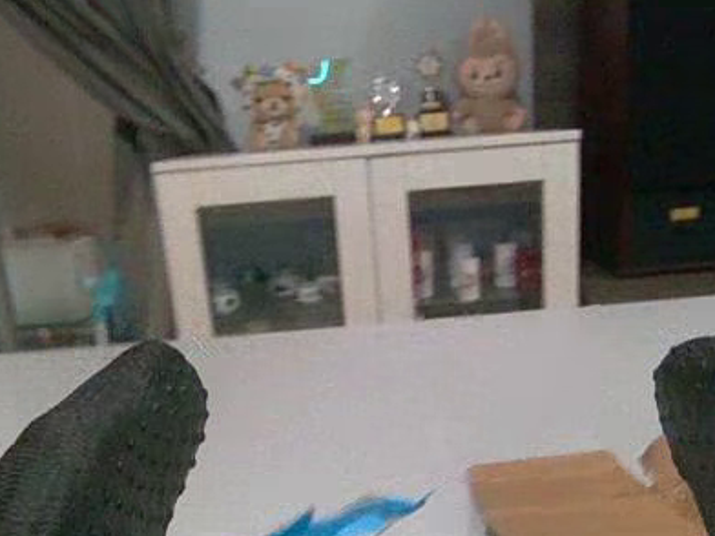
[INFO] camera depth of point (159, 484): 8.7 cm
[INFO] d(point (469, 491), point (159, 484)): 36.9 cm
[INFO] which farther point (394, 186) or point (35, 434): point (394, 186)
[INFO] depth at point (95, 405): 7.9 cm
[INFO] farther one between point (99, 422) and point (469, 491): point (469, 491)
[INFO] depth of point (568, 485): 41.2 cm
